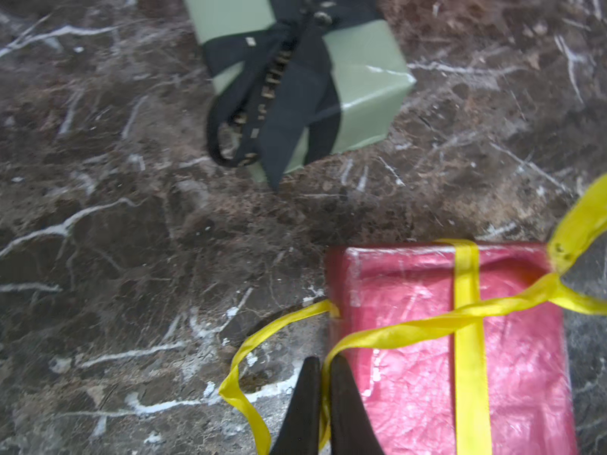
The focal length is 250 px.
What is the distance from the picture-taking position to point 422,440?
134 mm

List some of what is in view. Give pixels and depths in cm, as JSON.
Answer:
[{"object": "dark red paper-wrapped box", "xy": [515, 374], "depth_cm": 13.6}, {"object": "olive green box", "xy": [365, 66], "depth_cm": 16.5}]

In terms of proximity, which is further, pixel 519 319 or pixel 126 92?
pixel 126 92

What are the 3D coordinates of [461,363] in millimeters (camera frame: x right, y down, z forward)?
(90, 72, 137)

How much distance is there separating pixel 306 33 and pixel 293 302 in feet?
0.594

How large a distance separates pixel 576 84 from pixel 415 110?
0.169 metres

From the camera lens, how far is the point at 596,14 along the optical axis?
0.241m

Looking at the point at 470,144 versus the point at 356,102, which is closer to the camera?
the point at 356,102

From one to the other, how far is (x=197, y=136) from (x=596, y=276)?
0.384m

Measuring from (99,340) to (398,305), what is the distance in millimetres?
238

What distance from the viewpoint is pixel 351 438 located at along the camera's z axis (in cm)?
6.0

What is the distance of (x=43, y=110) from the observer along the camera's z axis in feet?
0.804

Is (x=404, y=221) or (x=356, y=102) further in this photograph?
(x=404, y=221)

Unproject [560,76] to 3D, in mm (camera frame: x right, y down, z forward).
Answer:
(258, -142, 235)

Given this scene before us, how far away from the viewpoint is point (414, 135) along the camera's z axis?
9.15 inches

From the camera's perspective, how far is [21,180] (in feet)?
0.782

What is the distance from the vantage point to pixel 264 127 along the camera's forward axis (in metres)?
0.155

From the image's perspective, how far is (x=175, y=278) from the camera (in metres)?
0.225
